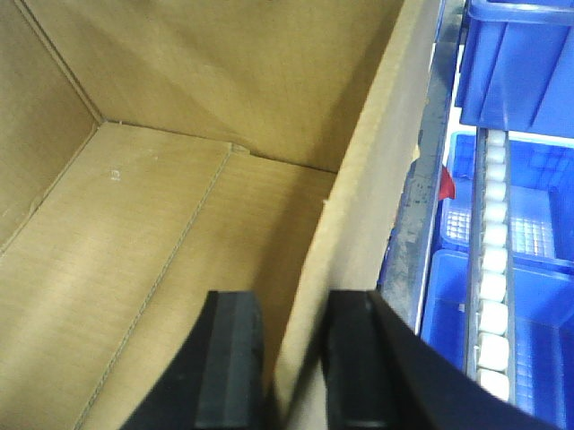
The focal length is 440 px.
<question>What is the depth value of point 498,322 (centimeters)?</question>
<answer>Estimated at 41.8 centimeters.</answer>
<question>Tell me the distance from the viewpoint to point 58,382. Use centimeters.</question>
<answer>Roughly 28.7 centimeters from the viewpoint.</answer>
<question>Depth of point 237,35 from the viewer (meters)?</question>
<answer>It's about 0.279 meters away.</answer>
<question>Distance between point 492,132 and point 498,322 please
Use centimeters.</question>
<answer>roughly 27.9 centimeters</answer>
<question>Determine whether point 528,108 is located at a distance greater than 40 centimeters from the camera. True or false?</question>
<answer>True.</answer>
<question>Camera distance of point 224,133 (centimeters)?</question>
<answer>Maybe 36.8 centimeters.</answer>
